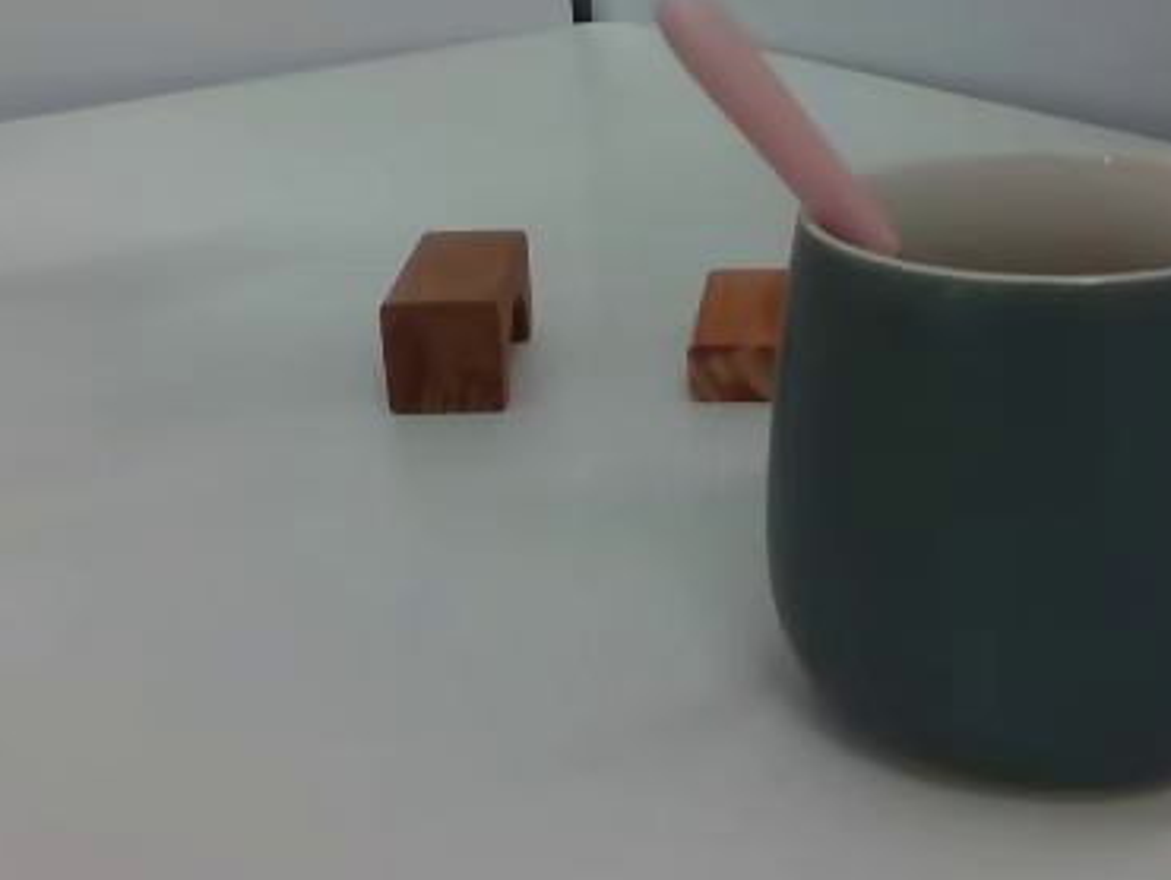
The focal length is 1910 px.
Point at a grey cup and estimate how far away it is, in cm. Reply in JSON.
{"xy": [1061, 466], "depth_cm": 27.8}
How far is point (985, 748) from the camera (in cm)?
29.4
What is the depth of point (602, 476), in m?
0.428
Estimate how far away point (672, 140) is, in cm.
72.1
